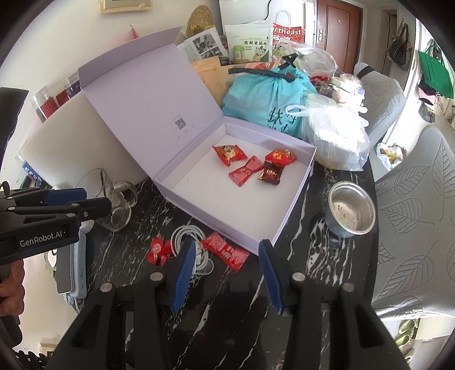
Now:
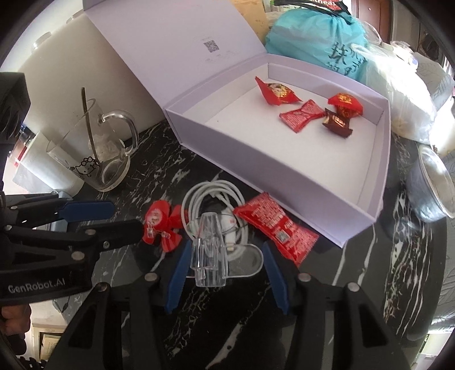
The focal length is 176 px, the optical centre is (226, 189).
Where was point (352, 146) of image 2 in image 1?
[282, 190]
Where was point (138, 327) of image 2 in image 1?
on the gripper
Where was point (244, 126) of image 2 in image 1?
[205, 184]
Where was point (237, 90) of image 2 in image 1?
[201, 152]
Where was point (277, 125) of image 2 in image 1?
[226, 182]
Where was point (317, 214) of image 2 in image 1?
[244, 242]
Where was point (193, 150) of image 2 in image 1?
[173, 203]
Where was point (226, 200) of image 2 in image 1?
[195, 236]
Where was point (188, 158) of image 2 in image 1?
[170, 209]
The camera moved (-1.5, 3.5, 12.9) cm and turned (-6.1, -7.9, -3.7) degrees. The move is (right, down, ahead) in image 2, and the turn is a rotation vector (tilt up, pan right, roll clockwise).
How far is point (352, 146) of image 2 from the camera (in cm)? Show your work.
Same point in image 1: (282, 190)
Lens distortion: too large to triangulate
Estimated depth ≈ 19.2 cm
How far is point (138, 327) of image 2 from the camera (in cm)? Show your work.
Same point in image 1: it moves with the camera, so can't triangulate
Estimated depth ≈ 4.0 cm
